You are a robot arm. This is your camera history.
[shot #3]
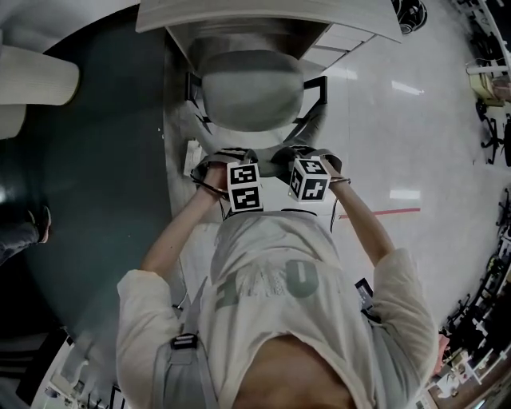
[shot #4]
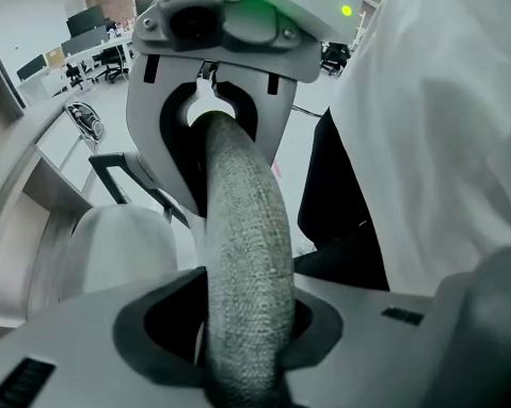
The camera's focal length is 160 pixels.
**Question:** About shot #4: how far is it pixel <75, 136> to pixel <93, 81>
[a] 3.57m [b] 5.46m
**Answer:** [a]

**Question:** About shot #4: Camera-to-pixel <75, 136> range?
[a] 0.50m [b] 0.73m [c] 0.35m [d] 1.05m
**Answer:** [c]

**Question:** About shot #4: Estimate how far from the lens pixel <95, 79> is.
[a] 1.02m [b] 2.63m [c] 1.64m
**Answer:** [c]

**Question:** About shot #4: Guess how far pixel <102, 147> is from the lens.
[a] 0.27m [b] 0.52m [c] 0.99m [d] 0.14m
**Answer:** [c]

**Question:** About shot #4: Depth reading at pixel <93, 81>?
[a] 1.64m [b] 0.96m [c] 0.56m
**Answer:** [a]

